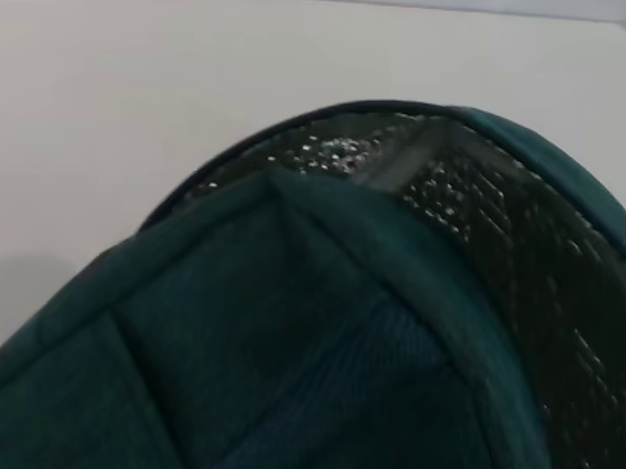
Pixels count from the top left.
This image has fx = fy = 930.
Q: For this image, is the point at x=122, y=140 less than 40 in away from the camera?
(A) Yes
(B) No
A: (A)
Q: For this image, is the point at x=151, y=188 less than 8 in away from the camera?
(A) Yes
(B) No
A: (B)
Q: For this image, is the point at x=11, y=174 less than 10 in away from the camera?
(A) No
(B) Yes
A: (A)
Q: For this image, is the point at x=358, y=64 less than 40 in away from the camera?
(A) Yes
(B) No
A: (A)
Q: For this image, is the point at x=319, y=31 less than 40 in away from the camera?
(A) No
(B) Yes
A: (B)
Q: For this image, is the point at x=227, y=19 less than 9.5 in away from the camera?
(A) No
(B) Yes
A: (A)
